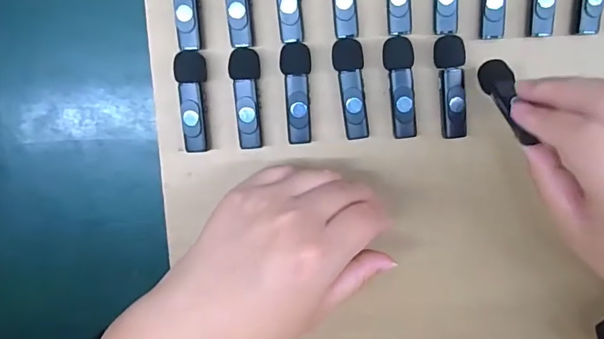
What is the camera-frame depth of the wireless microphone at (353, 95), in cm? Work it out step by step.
Opposite edges: (346, 38), (353, 139)
Physical size across the view ≈ 6.7 cm
Size in pixels = √((353 - 346)² + (139 - 38)²) = 101 px
Focal length ≈ 440 px
Depth = focal length · physical size / size in pixels = 440 · 6.7 / 101 = 29.2 cm
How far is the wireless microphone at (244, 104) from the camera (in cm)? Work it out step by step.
Opposite edges: (243, 47), (246, 149)
Physical size across the view ≈ 6.7 cm
Size in pixels = √((246 - 243)² + (149 - 47)²) = 102 px
Depth = focal length · physical size / size in pixels = 440 · 6.7 / 102 = 28.9 cm
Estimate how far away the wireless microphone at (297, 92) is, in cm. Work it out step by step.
Opposite edges: (295, 42), (296, 143)
Physical size across the view ≈ 6.7 cm
Size in pixels = √((296 - 295)² + (143 - 42)²) = 101 px
Depth = focal length · physical size / size in pixels = 440 · 6.7 / 101 = 29.2 cm
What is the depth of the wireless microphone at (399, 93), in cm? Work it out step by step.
Opposite edges: (397, 36), (401, 138)
Physical size across the view ≈ 6.7 cm
Size in pixels = √((401 - 397)² + (138 - 36)²) = 102 px
Depth = focal length · physical size / size in pixels = 440 · 6.7 / 102 = 28.9 cm
